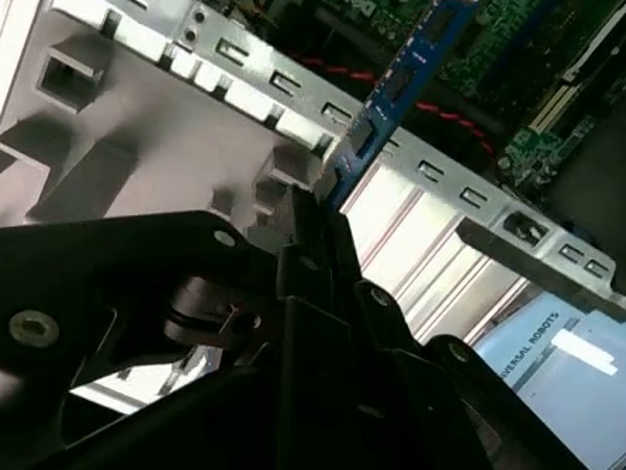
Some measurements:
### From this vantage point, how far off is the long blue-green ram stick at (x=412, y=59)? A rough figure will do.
Maybe 15 cm.

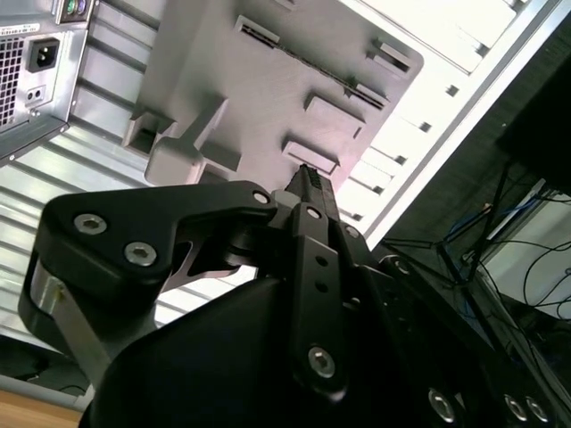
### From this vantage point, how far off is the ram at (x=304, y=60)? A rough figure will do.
Maybe 31 cm.

